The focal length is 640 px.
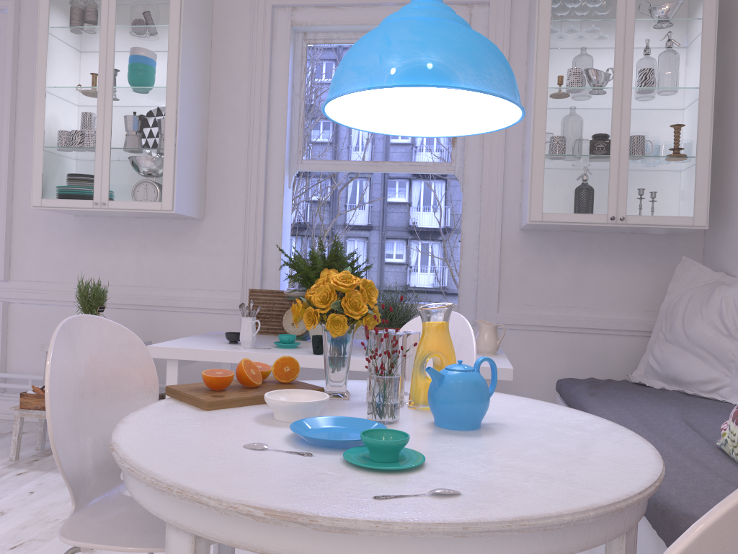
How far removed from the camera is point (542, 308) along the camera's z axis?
11.3 feet

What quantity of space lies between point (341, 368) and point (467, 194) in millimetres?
2091

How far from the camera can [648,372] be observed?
3.10m

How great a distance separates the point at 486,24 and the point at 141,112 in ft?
6.32

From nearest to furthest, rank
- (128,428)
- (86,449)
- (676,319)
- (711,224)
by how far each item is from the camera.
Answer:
(128,428) < (86,449) < (676,319) < (711,224)

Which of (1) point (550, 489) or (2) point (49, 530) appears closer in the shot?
(1) point (550, 489)

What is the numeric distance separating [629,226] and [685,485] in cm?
171

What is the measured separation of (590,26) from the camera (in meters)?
3.04

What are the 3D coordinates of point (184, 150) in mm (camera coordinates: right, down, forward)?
(-986, -678, 3424)

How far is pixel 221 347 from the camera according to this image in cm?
274

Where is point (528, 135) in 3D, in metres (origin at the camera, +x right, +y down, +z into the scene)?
(0.80, -0.70, 3.19)

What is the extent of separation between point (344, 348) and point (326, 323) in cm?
12

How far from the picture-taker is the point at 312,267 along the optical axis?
304 centimetres

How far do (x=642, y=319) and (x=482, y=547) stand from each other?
9.13ft

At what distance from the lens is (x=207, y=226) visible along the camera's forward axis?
3.72 m

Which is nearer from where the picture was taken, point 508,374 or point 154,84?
point 508,374

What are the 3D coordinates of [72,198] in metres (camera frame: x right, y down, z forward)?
(-1.58, -0.42, 3.41)

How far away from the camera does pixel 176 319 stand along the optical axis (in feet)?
12.3

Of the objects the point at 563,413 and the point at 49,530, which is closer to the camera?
the point at 563,413

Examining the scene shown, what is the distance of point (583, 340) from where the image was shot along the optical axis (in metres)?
3.42

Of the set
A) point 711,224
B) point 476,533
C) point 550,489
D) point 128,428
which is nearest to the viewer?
point 476,533

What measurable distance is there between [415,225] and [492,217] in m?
3.42

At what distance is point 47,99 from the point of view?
11.2 feet
